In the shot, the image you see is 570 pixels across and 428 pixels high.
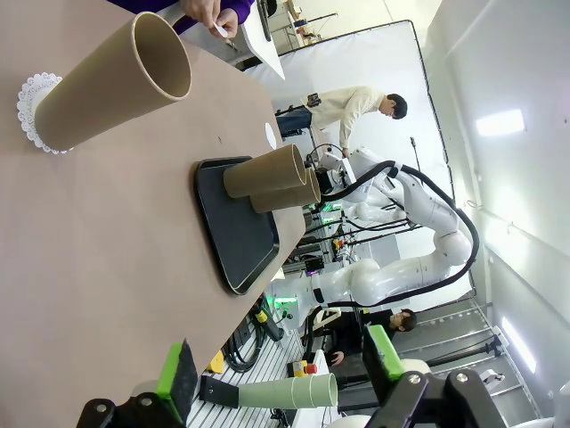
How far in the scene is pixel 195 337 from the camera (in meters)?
0.445

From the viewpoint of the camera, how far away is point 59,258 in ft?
0.829

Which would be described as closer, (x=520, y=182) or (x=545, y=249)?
(x=545, y=249)

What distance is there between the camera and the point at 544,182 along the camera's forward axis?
7.075ft

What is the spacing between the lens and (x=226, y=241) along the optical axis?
62.7cm

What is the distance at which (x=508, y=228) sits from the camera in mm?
2990

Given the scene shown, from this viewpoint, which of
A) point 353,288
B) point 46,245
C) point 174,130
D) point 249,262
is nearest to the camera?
point 46,245

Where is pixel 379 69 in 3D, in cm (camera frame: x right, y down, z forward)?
(107.0, -162.1, 309.7)

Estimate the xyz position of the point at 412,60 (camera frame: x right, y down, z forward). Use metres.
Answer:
(1.447, -1.745, 3.023)

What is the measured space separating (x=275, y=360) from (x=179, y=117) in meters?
0.856

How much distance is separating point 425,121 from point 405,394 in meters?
3.616

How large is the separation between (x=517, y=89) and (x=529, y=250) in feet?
5.235

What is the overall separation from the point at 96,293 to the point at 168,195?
0.685 feet

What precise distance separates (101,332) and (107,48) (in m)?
0.263

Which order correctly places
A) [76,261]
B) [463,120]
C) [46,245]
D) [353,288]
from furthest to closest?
[463,120] → [353,288] → [76,261] → [46,245]

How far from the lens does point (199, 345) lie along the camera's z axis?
44.6 cm

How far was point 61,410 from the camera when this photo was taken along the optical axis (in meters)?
0.201

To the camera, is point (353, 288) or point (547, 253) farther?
point (547, 253)

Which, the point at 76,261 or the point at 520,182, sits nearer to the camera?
the point at 76,261

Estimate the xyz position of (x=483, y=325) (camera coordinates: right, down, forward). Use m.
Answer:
(2.857, 1.480, 3.757)

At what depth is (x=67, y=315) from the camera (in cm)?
24.5

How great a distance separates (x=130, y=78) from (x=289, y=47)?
4.122 meters

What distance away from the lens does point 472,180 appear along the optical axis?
3.742 metres
